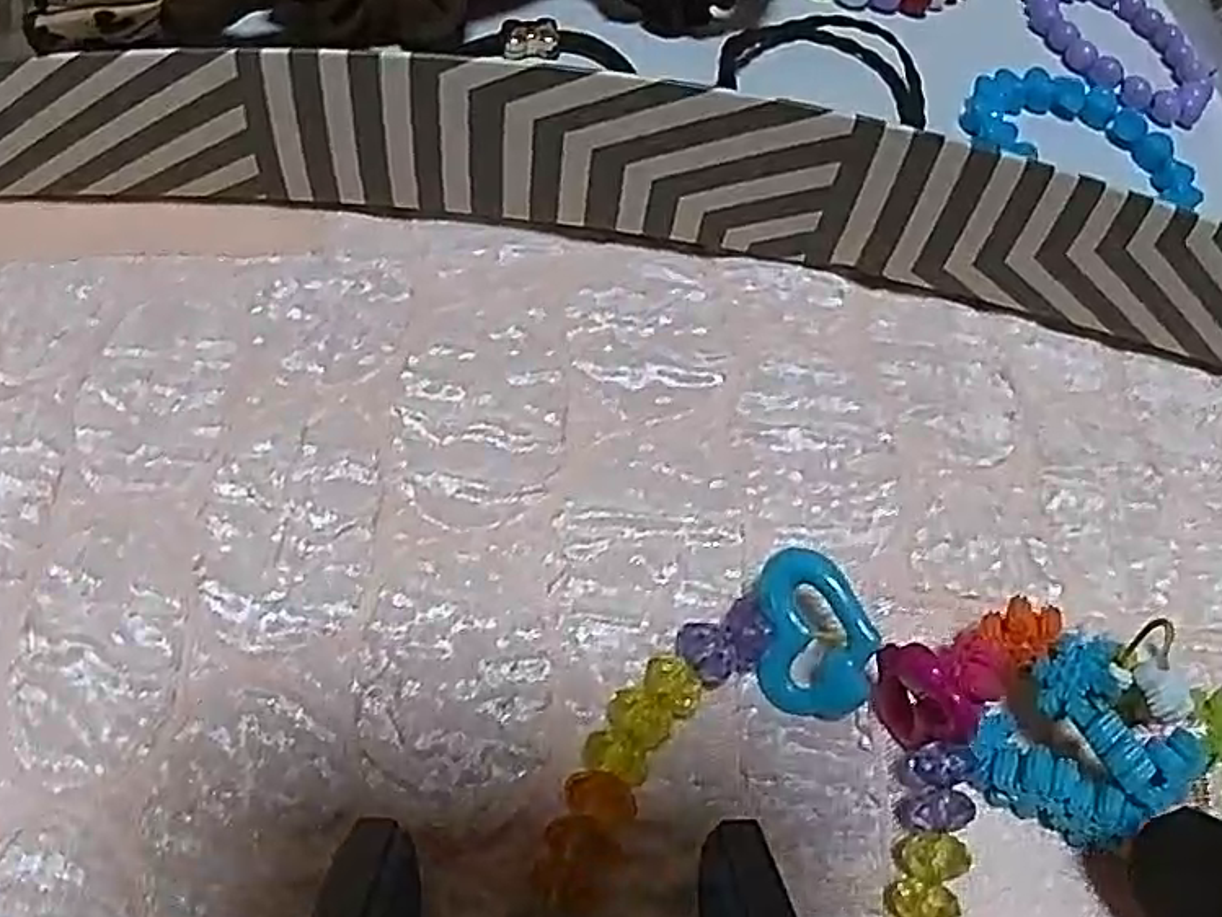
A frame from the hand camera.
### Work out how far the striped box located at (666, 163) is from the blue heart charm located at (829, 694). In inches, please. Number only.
3.5

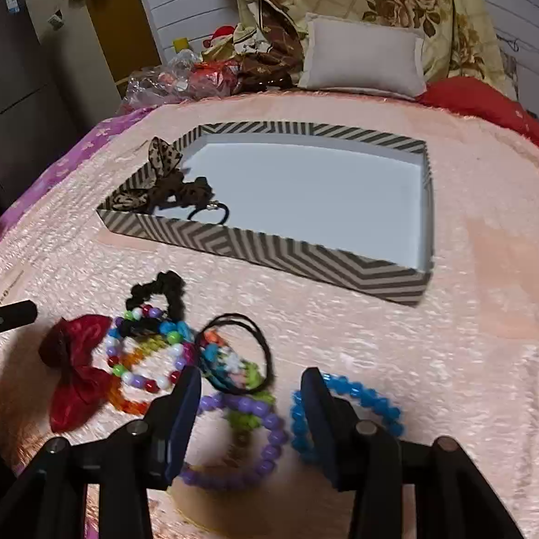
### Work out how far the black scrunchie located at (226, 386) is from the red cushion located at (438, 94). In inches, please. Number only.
32.0

